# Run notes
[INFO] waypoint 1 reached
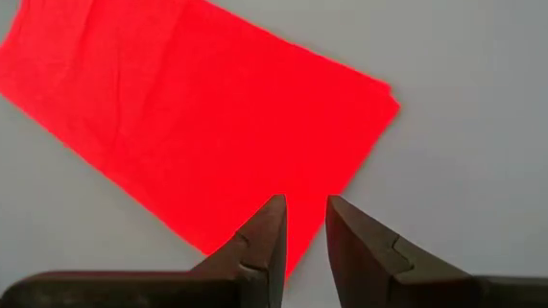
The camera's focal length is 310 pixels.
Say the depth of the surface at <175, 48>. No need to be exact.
Approximately 317 mm.
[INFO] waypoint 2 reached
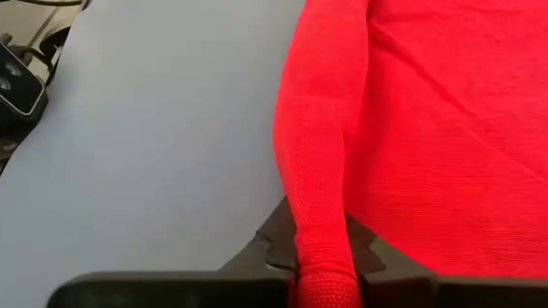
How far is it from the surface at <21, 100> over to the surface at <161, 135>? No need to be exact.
Approximately 111 mm.
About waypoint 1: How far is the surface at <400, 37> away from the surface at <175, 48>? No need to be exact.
Approximately 212 mm.
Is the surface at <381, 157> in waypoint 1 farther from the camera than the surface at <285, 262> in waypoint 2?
Yes.
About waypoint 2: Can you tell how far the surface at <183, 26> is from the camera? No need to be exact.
Approximately 256 mm.
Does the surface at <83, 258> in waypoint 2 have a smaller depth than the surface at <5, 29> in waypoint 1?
Yes.
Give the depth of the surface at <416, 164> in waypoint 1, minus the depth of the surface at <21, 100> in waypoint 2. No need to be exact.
47 mm.
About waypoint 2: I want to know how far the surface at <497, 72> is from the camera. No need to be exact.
Approximately 156 mm.
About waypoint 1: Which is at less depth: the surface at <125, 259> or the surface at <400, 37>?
The surface at <400, 37>.
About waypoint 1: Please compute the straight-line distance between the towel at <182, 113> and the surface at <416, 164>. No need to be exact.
Approximately 222 mm.
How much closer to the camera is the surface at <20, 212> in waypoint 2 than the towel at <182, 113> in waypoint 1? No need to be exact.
159 mm.
